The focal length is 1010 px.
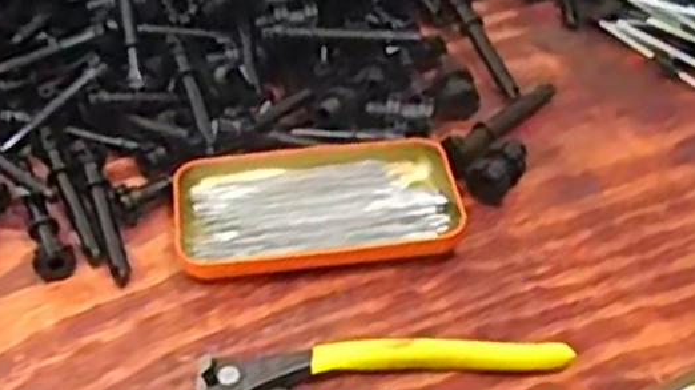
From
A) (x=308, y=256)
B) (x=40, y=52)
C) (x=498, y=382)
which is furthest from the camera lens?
(x=40, y=52)

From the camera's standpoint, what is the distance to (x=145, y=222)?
20.62 inches

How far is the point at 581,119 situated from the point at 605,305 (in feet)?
0.462

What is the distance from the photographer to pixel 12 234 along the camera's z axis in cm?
52.6

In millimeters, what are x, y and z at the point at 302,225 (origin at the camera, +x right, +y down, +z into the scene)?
(-23, 16, 521)

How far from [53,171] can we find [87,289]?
0.078 metres

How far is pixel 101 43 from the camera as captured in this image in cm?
57.4

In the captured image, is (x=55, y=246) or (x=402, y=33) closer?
(x=55, y=246)

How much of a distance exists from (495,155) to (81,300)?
0.228m

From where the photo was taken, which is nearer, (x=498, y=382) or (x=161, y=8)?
(x=498, y=382)

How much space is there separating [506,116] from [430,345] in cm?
18.3

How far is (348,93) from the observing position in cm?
57.8

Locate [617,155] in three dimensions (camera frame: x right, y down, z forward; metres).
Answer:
(0.149, -0.022, 0.566)

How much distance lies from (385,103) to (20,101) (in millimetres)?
210

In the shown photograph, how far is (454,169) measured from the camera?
539 millimetres

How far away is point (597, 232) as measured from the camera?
531 millimetres

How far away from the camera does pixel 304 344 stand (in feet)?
1.548

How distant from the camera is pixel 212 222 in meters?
0.522

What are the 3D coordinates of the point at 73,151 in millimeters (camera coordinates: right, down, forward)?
(-151, -24, 551)

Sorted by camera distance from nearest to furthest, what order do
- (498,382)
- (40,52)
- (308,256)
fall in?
(498,382)
(308,256)
(40,52)

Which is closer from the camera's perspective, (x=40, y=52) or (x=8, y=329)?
(x=8, y=329)

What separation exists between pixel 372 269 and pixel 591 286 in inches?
4.27

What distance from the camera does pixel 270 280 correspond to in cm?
50.8
